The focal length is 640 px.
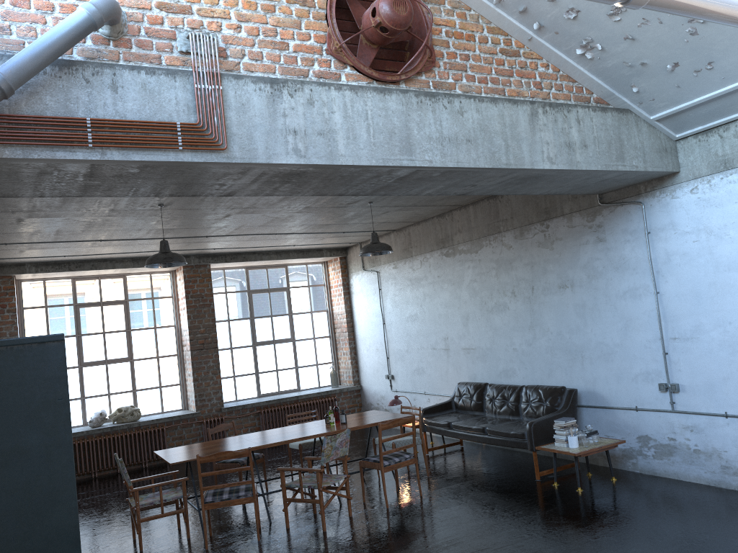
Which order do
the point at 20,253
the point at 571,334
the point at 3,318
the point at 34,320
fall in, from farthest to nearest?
the point at 34,320, the point at 3,318, the point at 20,253, the point at 571,334

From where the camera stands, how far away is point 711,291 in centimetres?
677

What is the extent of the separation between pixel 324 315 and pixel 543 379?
673cm

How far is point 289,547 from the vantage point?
255 inches

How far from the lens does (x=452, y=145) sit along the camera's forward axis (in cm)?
556

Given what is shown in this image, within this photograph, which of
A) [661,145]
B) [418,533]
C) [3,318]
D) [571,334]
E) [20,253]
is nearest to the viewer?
[418,533]

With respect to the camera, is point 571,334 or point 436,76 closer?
point 436,76

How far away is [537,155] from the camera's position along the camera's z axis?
6022mm

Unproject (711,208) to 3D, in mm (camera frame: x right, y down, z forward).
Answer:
(3597, -715, 6708)

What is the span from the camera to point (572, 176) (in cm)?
655

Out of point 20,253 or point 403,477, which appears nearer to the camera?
point 403,477

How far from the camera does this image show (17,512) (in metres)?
3.29

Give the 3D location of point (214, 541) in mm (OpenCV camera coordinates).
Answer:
(-1675, 2878, 6925)

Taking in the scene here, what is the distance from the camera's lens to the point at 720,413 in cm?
677

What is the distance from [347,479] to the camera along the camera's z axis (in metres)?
7.27

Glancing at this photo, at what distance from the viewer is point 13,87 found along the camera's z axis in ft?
12.5

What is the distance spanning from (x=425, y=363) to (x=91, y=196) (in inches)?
303

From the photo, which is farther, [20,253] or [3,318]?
[3,318]

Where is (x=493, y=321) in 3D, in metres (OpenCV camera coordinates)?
(1.94, 0.70, 9.96)

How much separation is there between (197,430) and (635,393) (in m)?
8.19

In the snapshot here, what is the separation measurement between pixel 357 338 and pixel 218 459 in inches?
293

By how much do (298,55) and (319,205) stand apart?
13.3 feet

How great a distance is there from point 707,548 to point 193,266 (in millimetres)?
10038
